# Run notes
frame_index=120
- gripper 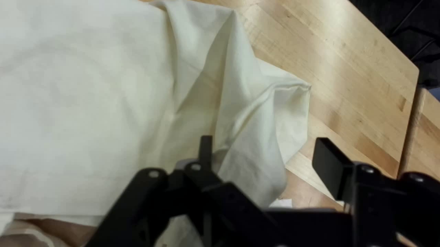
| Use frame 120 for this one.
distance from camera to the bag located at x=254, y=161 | 197 mm |
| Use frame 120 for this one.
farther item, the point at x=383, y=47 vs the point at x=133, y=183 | the point at x=383, y=47 |
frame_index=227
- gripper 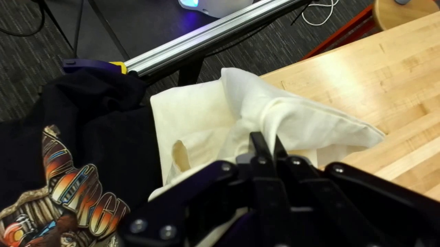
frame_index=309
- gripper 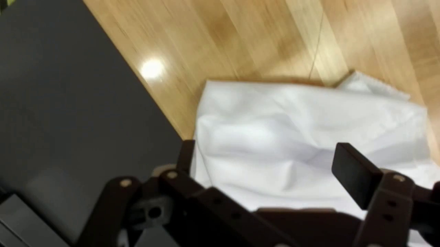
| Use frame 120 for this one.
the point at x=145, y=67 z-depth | 220 mm |
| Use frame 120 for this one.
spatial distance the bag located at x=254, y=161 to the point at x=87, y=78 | 147 mm |
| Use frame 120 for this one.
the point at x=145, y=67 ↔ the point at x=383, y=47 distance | 370 mm |
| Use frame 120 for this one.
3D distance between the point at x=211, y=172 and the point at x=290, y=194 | 197 mm |
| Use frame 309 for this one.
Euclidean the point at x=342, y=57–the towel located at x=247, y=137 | 125 mm |
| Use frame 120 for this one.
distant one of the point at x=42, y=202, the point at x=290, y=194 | the point at x=290, y=194 |
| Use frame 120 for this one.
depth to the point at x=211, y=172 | 115 mm |
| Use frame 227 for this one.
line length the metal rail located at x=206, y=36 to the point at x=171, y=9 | 90 mm |
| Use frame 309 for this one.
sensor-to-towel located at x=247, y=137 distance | 275 mm |
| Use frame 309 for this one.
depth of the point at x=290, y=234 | 81 mm |
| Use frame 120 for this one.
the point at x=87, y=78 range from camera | 199 mm |
